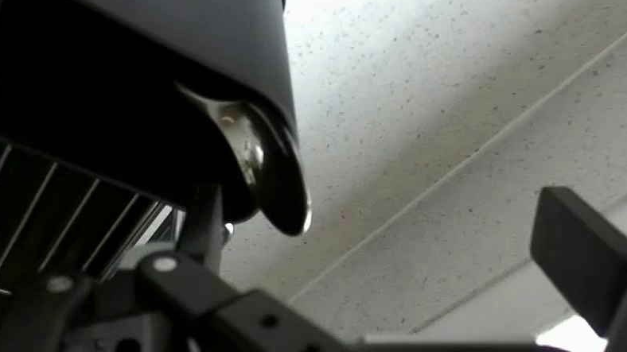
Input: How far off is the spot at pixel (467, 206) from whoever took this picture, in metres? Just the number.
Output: 0.456
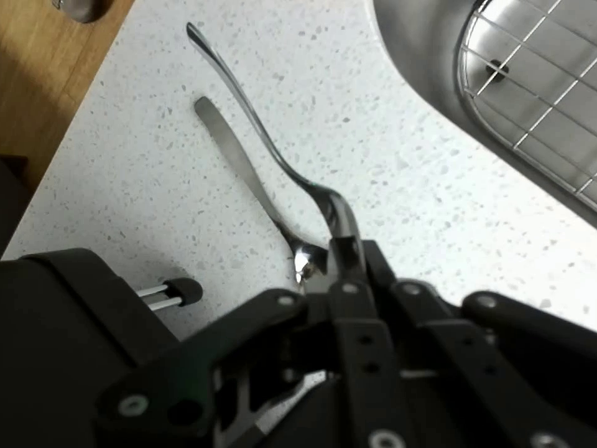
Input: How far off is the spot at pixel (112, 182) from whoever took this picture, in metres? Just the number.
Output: 0.308
